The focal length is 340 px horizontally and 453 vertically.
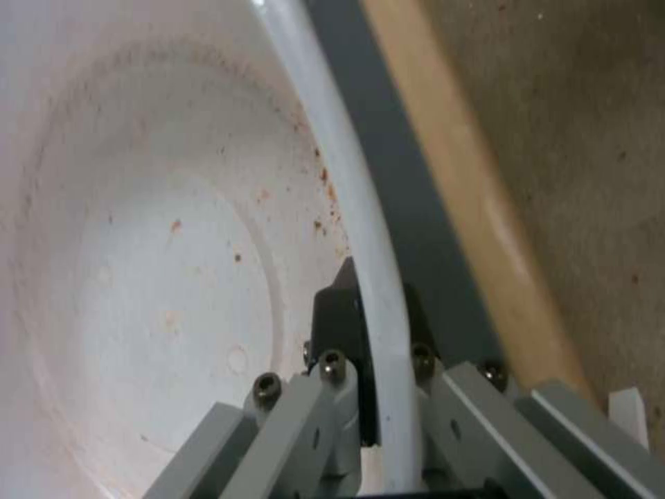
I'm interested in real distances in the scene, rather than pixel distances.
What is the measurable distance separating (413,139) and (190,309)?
0.139 meters

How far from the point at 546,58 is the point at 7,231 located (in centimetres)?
92.8

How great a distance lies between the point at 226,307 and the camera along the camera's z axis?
168mm

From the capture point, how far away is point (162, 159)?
6.49 inches

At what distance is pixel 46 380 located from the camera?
0.583ft

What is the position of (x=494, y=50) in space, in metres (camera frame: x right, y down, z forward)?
(0.389, -0.362, 0.812)

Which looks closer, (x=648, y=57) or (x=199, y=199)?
(x=199, y=199)

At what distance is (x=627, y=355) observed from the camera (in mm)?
698

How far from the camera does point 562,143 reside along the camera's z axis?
743 mm

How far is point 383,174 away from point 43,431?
212mm

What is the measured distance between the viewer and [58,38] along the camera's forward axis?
0.484 feet

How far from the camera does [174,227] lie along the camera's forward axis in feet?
0.551

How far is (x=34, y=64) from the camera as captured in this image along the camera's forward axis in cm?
14.8

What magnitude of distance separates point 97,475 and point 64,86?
14.9cm

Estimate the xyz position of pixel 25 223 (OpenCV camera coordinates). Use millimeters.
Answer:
(-158, -10, 170)

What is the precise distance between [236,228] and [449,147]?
0.113 metres

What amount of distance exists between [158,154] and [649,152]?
88.0 centimetres

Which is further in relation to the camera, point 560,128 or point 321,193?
point 560,128

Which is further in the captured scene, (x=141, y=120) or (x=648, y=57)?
(x=648, y=57)

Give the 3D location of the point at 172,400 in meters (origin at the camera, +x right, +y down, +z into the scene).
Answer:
(-0.084, 0.059, 0.175)

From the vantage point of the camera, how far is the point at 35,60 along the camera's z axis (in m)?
0.148
